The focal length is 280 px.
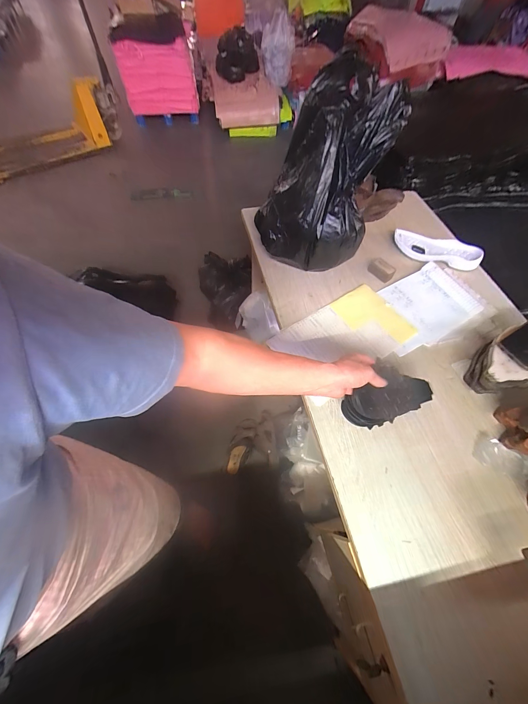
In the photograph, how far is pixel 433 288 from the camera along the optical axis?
2.684ft

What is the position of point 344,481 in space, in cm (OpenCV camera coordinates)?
(15.9, 25.6, 55.5)

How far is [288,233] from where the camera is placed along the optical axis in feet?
2.475

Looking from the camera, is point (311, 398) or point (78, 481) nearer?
point (78, 481)

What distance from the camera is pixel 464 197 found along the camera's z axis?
1231 mm

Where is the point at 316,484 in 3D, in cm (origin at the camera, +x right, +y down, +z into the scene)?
(18.7, 47.3, 99.9)

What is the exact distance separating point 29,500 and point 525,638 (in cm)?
73.3

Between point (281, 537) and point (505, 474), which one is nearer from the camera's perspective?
point (505, 474)

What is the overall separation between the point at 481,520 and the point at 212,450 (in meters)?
0.954

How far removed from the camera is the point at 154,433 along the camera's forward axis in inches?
47.66

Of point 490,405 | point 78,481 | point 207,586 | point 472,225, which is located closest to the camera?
point 78,481

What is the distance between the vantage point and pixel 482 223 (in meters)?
1.172

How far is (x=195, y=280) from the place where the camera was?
169.7cm

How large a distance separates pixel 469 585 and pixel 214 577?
87.2 centimetres

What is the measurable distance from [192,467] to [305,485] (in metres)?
0.499

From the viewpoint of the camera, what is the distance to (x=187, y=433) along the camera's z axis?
1.240m

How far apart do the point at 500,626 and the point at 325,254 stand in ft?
2.632

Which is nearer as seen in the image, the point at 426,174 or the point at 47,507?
the point at 47,507

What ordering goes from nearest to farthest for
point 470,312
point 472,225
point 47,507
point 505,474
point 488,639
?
1. point 47,507
2. point 488,639
3. point 505,474
4. point 470,312
5. point 472,225

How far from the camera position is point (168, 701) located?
31.60 inches

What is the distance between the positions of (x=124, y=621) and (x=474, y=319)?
143.2cm

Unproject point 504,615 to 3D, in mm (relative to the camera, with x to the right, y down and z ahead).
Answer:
(403, 441, 469)

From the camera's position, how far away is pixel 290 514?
1118 millimetres
